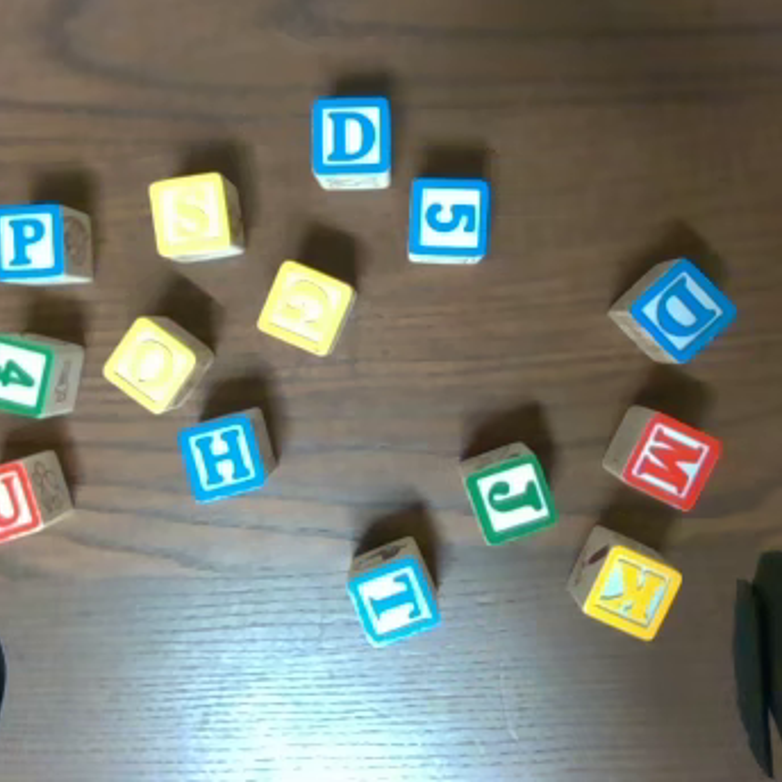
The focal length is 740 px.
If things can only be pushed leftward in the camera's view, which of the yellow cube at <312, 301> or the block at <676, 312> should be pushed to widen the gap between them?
The yellow cube.
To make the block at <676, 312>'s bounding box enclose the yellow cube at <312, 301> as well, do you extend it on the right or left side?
Left.
